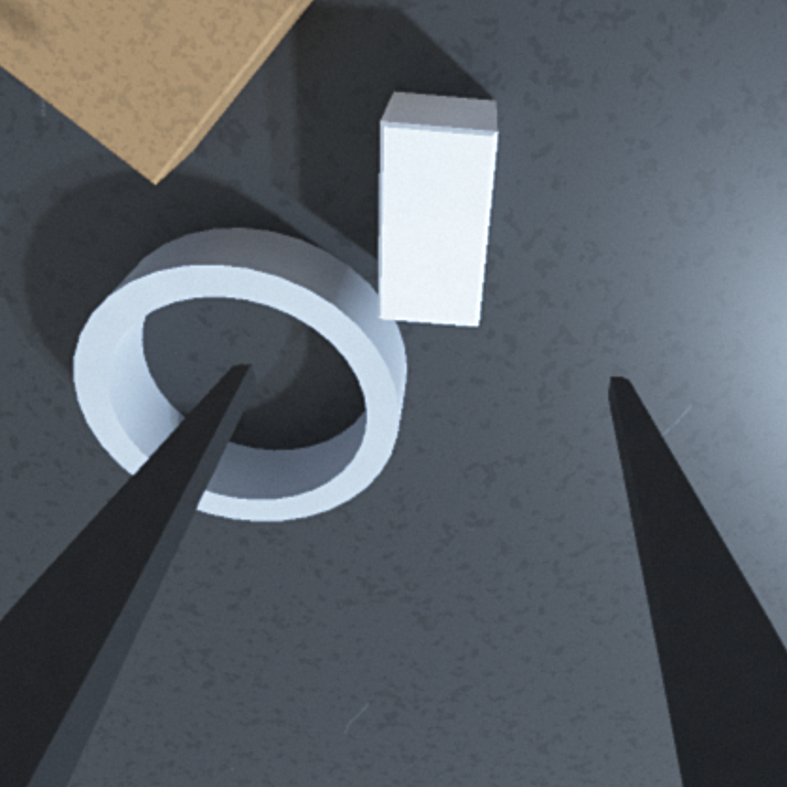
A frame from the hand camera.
### The distance from the gripper fingertips to the block at [433, 206] is what?
A) 33 millimeters B) 107 millimeters C) 60 millimeters D) 193 millimeters
C

### closest to fingertips? the roll of tape at [279, 283] / the spot at pixel [560, 401]
A) the spot at pixel [560, 401] B) the roll of tape at [279, 283]
B

### What lateral offset separates the spot at pixel [226, 473] from the gripper's fingertips?
A) 78 millimeters to the right B) 78 millimeters to the left
B

### State the distance between the gripper fingertips and the spot at pixel [44, 428].
A) 62 millimeters B) 108 millimeters C) 189 millimeters D) 36 millimeters
C

